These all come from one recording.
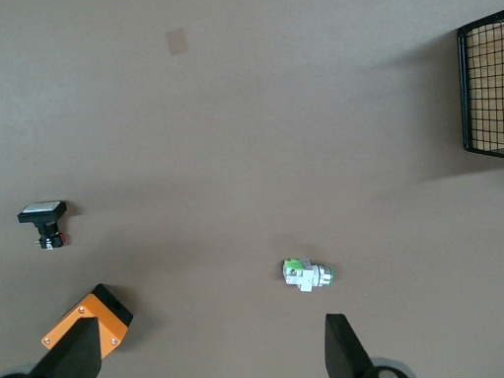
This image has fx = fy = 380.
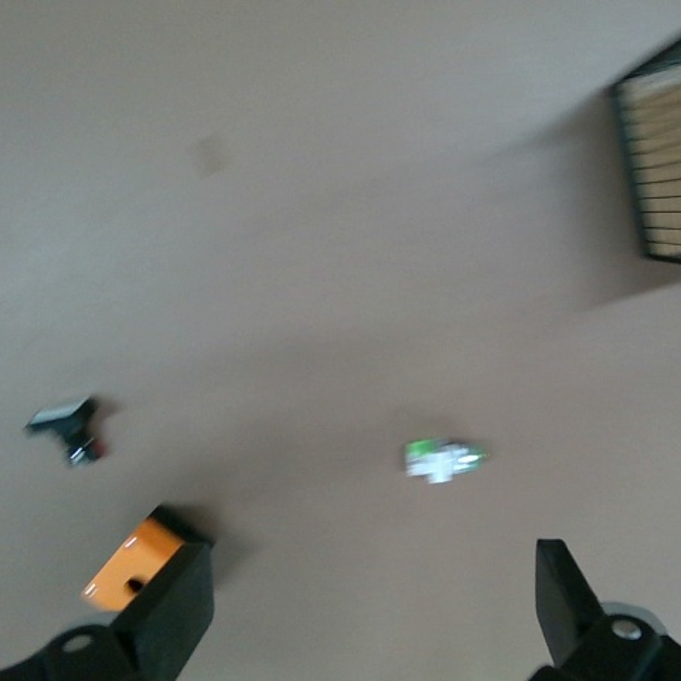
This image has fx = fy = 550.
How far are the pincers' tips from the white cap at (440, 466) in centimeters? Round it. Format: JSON {"value_cm": 35}
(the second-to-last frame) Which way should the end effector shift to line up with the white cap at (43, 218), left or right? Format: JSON {"value": "left"}
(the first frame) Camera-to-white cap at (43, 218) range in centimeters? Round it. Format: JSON {"value_cm": 48}
